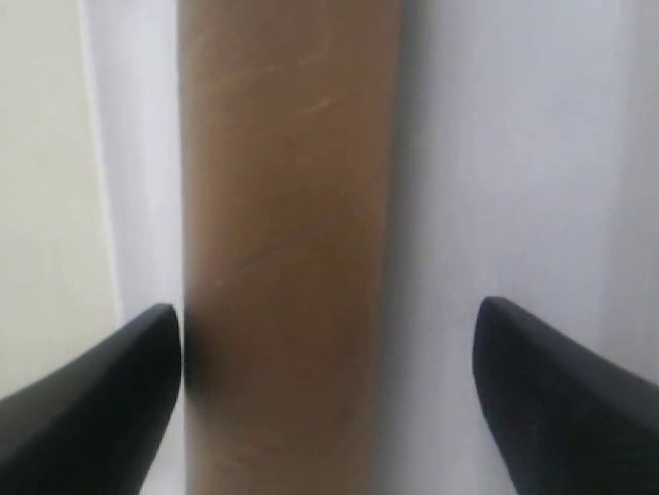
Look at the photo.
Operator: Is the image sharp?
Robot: No, it's quite blurry.
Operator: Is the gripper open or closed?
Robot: The gripper is open, with a wide gap between its dark fingers.
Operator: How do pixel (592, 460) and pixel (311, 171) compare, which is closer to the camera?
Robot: Closer: pixel (592, 460)
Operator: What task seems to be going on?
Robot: The gripper seems to be approaching or lining up with a brown, strip-like object, though the exact task isn't clear.
